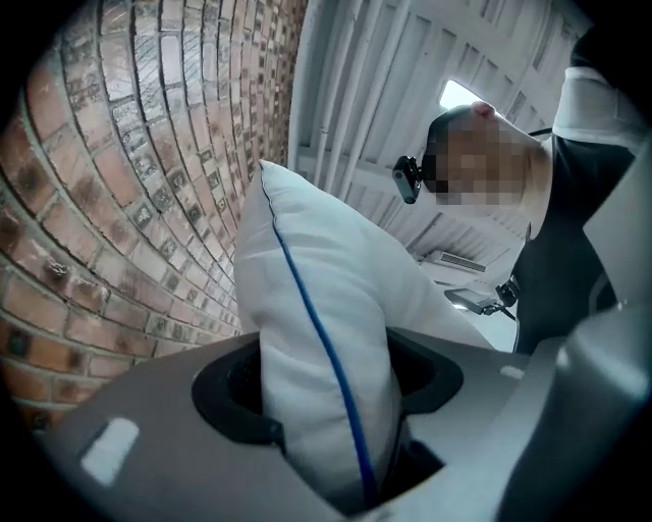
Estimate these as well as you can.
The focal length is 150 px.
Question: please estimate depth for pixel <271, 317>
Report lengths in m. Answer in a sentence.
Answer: The depth of pixel <271, 317> is 0.074 m.

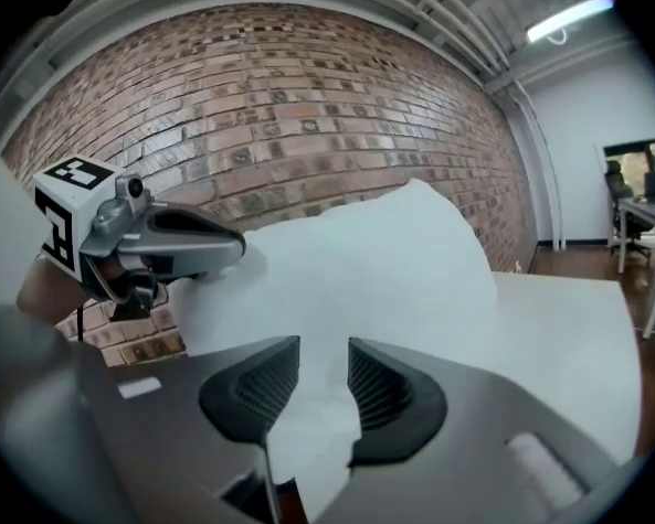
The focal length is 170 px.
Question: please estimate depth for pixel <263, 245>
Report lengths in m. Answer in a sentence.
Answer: The depth of pixel <263, 245> is 0.224 m.

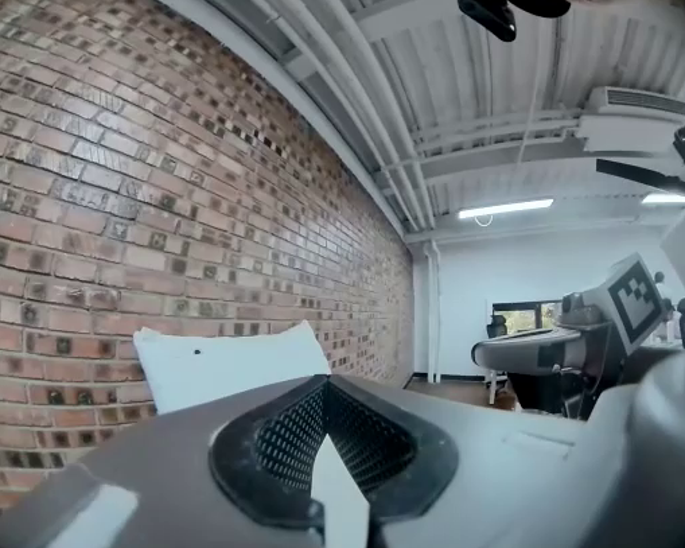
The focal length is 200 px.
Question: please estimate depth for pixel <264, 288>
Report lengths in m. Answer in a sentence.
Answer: The depth of pixel <264, 288> is 0.766 m.

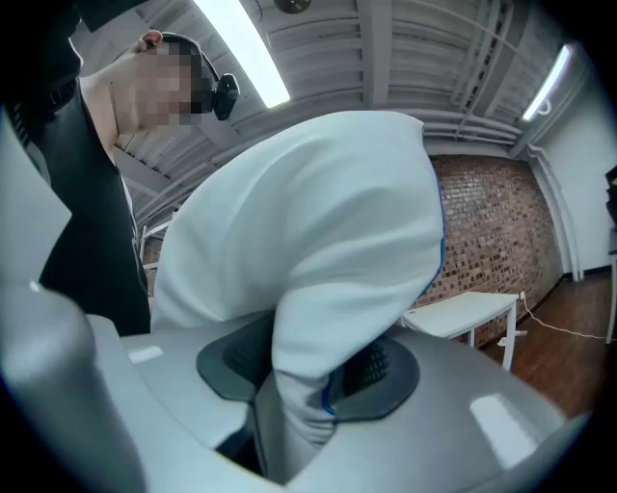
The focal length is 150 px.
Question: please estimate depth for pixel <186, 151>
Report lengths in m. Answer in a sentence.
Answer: The depth of pixel <186, 151> is 1.502 m.

